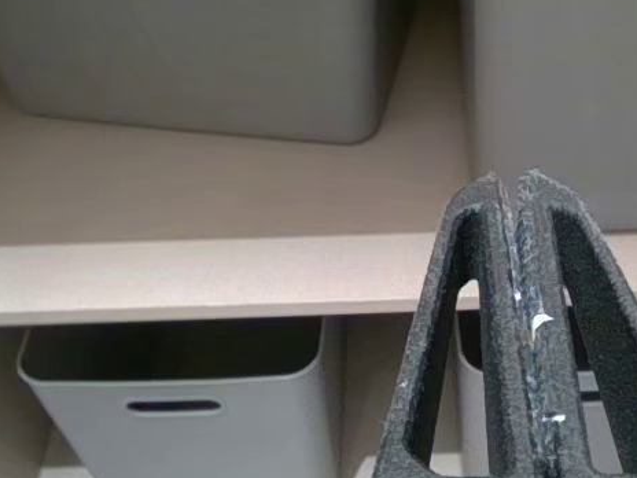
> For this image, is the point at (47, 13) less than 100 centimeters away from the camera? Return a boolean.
True
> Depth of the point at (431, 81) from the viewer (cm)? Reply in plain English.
The camera depth at the point at (431, 81) is 82.9 centimeters.
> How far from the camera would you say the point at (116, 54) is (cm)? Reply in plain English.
Looking through the camera, the point at (116, 54) is about 73.8 centimeters away.
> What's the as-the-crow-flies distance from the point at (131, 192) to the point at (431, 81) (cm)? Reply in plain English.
The distance of the point at (131, 192) from the point at (431, 81) is about 29.1 centimeters.
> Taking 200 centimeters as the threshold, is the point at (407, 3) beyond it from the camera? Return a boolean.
False
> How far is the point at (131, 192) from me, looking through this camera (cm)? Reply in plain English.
The distance from the camera to the point at (131, 192) comes out to 75.1 centimeters.
